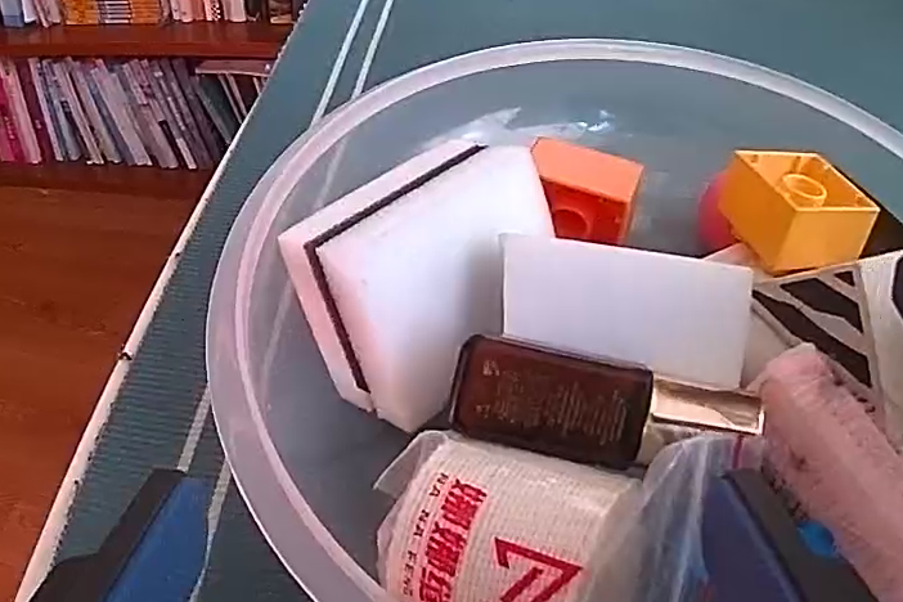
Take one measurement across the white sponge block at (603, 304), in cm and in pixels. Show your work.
Real span ≈ 5.3 cm
Edges: (503, 286), (748, 330)
Span in the image = √((748 − 503)² + (330 − 286)²) = 249 px
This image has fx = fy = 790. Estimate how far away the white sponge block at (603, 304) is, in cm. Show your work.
Depth = focal length × real span / span in the image = 790 × 5.3 / 249 = 16.8 cm
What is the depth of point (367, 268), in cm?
16.2
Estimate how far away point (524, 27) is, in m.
0.339
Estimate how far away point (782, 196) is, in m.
0.188
